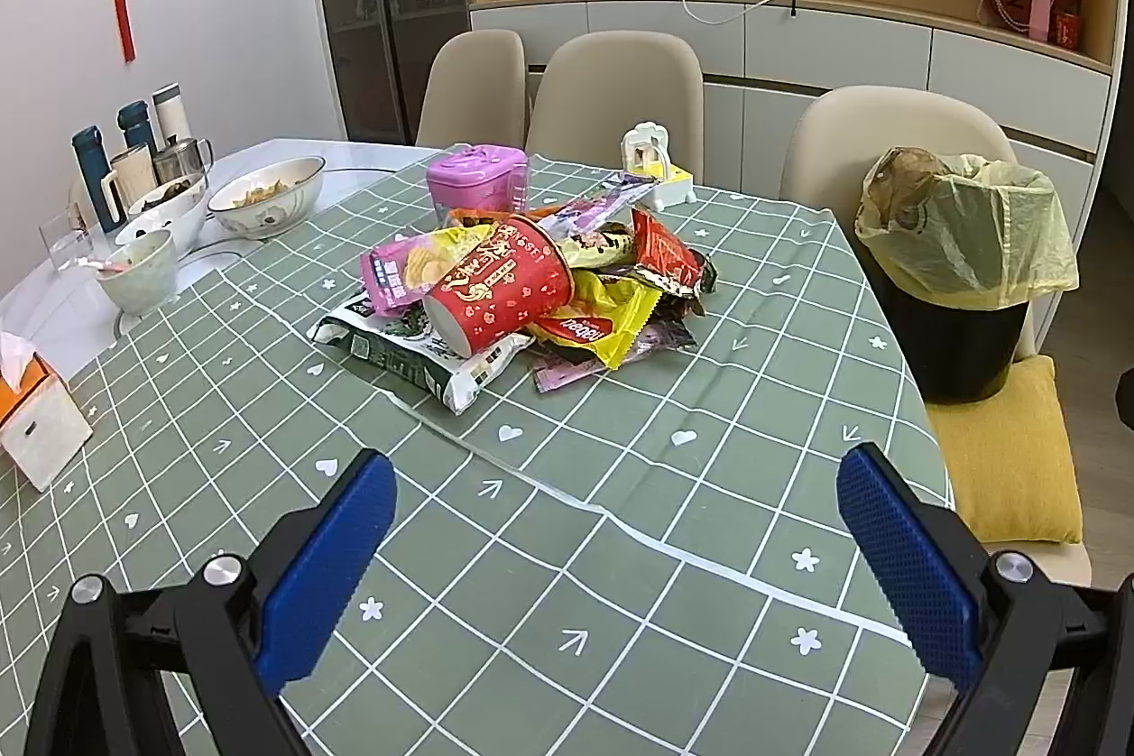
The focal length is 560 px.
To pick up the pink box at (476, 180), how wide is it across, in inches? Approximately 3.7 inches.
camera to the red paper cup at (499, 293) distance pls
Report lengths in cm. Close to 34.5 centimeters.
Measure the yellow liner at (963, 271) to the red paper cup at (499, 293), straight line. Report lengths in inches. ~18.3 inches
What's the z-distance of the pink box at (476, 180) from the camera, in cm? About 46.8 centimeters.
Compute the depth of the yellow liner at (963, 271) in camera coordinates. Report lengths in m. Estimated at 0.498 meters.
